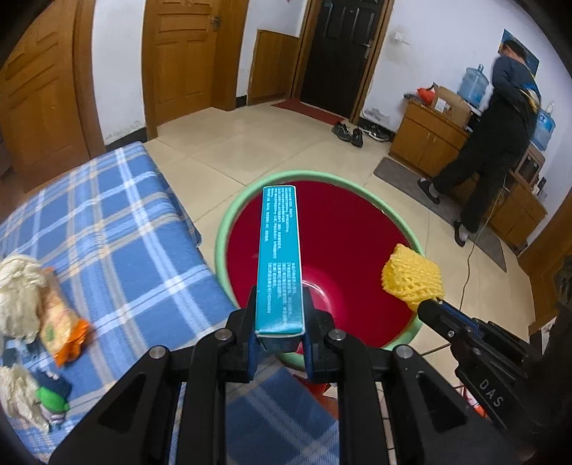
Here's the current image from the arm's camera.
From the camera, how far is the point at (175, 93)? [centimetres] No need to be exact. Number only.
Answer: 145
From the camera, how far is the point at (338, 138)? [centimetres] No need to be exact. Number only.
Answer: 176
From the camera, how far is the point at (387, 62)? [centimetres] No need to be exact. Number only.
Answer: 152
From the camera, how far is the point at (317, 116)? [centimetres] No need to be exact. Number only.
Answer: 213
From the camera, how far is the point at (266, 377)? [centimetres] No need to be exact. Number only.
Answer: 12
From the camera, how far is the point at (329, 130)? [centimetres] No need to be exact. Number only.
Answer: 188
